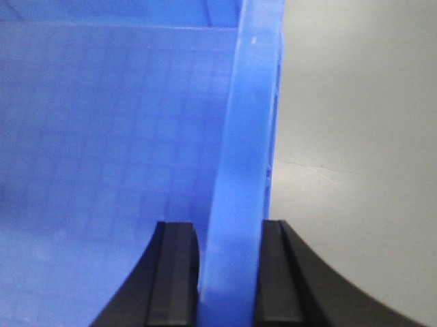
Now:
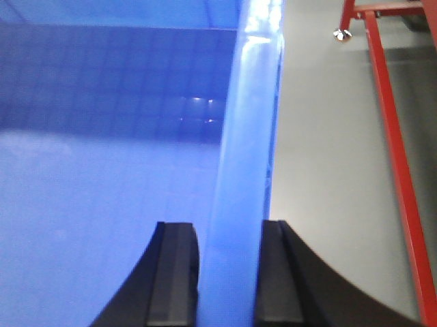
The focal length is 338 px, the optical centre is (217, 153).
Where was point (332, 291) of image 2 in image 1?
on the gripper
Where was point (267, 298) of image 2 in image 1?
on the gripper
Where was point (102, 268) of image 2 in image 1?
[104, 267]
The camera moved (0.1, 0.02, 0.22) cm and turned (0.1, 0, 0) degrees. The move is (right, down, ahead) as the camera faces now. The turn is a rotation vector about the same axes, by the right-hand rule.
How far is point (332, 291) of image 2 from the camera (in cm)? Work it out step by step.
Match in image 1: it moves with the camera, so can't triangulate
Estimated depth ≈ 7.5 cm
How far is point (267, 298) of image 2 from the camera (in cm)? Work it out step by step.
Match in image 1: it moves with the camera, so can't triangulate
Estimated depth ≈ 8.1 cm
